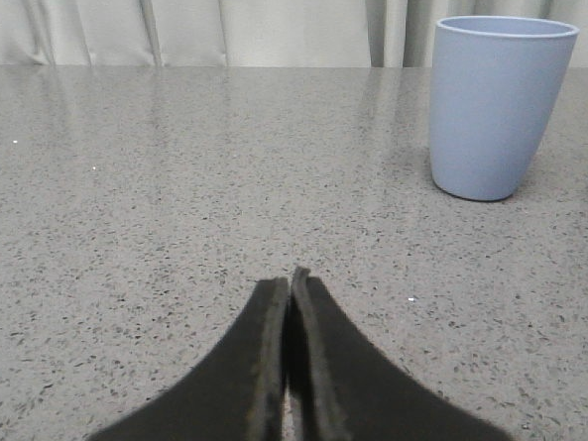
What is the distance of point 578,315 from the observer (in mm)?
222

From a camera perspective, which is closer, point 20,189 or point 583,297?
point 583,297

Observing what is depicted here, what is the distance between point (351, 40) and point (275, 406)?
2.042 feet

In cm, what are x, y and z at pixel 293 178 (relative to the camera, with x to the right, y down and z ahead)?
(-0.1, -3.0, 34.5)

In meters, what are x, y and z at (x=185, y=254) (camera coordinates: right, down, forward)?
(-0.058, 0.018, 0.261)

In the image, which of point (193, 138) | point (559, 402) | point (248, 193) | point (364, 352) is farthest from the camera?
point (193, 138)

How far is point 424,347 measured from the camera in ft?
0.671

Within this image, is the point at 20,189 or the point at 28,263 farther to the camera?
the point at 20,189

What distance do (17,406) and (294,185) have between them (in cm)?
20.8

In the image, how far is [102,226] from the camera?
0.931 ft

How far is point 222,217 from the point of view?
0.295 meters

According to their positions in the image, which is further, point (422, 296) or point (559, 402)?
point (422, 296)

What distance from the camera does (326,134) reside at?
0.423 meters

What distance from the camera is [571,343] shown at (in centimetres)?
20.7

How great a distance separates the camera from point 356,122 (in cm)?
45.3

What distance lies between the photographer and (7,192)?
32.0 centimetres

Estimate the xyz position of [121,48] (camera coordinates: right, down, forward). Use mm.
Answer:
(-226, -226, 629)

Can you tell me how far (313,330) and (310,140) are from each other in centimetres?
33.2

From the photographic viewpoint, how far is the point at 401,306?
0.741ft

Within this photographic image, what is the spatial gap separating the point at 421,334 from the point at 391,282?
0.036 m

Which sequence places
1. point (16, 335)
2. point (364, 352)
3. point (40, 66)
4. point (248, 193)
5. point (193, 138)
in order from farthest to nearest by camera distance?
point (40, 66), point (193, 138), point (248, 193), point (16, 335), point (364, 352)

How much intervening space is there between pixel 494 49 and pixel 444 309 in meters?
0.141

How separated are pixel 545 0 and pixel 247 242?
60.8cm
